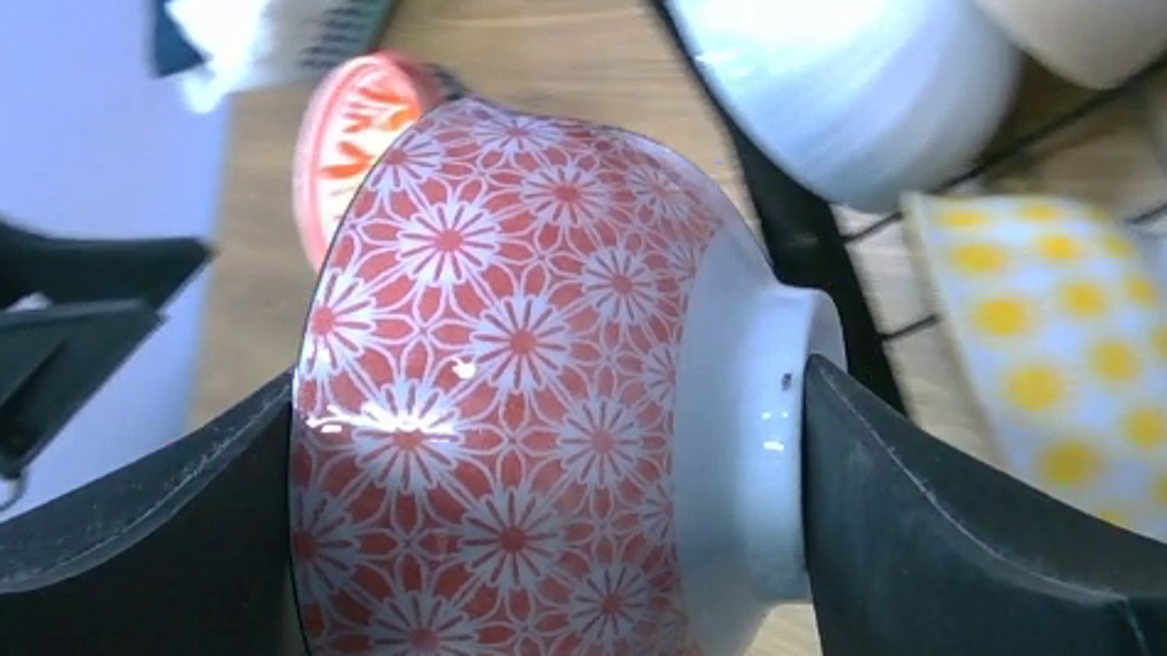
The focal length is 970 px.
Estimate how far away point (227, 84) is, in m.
0.594
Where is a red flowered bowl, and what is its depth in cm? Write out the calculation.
Pixel: (551, 367)
Edges: (296, 422), (799, 498)
Size in pixels = sqrt((799 - 296)^2 + (498 - 422)^2) = 509 px
Physical size: about 6.7 cm
Depth = focal length * physical size / size in pixels = 970 * 6.7 / 509 = 12.8 cm
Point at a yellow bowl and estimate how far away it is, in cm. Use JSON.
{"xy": [1101, 404], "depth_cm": 19.3}
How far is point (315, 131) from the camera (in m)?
0.508
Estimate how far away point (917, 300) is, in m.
0.345
